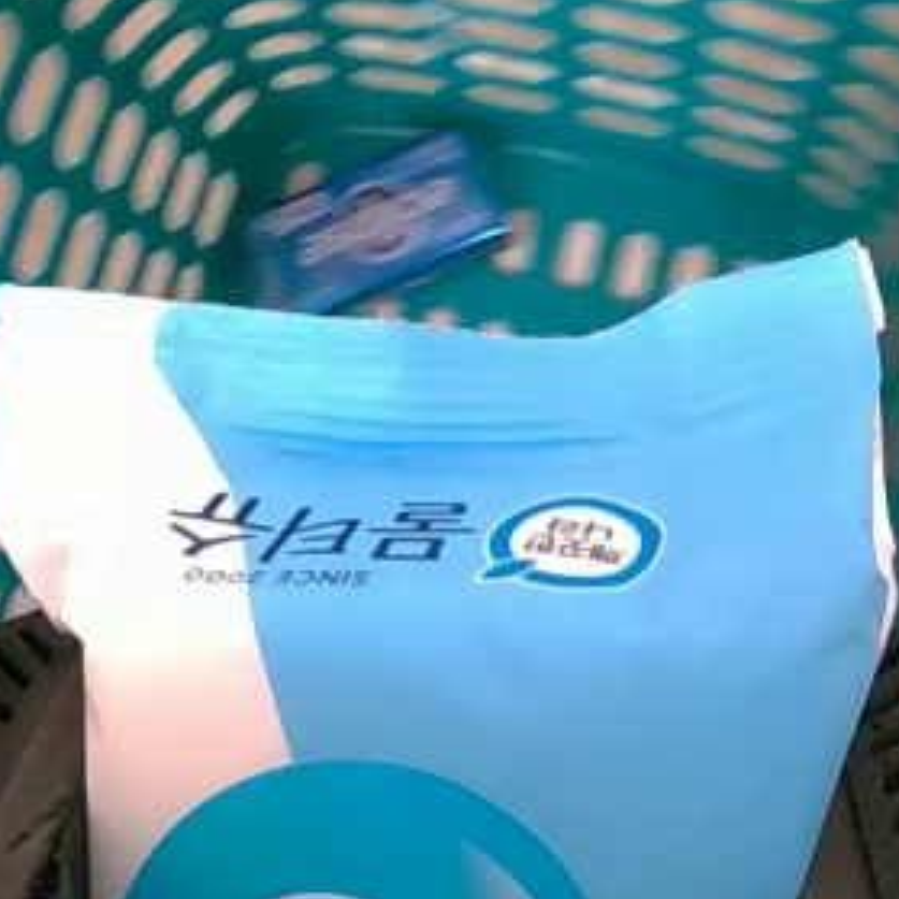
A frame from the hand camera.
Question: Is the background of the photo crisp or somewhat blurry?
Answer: Somewhat blurry

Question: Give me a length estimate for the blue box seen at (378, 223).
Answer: 0.078m

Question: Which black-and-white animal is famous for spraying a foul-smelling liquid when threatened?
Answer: Skunk

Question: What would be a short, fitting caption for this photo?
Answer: Packages in a plastic basket

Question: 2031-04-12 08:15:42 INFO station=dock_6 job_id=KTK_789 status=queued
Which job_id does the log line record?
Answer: KTK_789

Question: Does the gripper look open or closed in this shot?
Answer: Open

